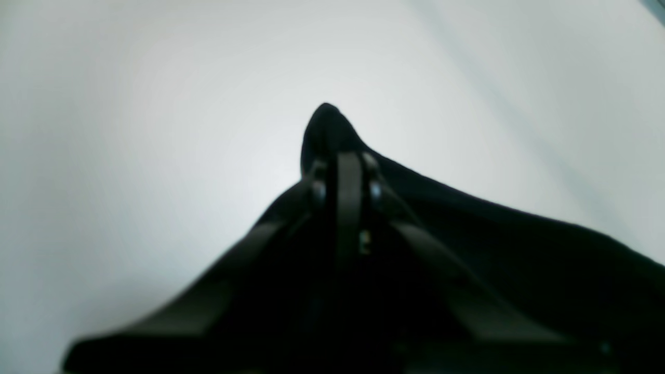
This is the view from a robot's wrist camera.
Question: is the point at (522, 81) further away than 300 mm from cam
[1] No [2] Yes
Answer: [1]

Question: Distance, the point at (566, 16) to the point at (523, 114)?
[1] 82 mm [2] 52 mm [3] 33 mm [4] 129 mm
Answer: [1]

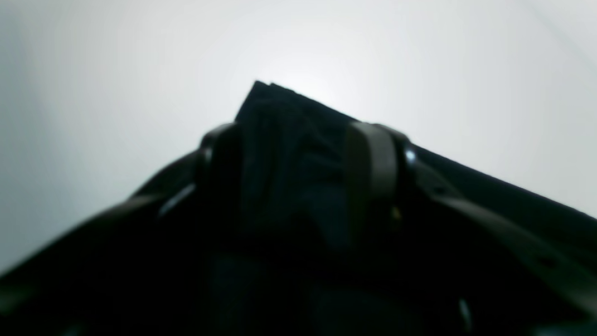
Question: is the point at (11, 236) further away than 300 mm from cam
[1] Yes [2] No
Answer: [2]

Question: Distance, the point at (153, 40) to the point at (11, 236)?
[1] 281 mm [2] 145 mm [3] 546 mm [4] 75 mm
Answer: [2]

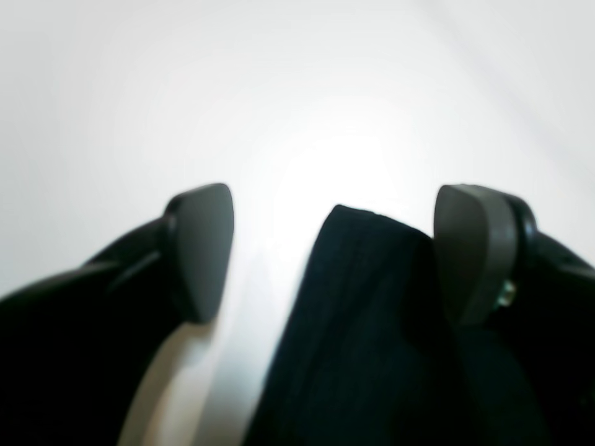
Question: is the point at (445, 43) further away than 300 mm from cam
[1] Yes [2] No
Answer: [2]

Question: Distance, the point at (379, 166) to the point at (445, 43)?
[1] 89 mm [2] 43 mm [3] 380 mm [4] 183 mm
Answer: [1]

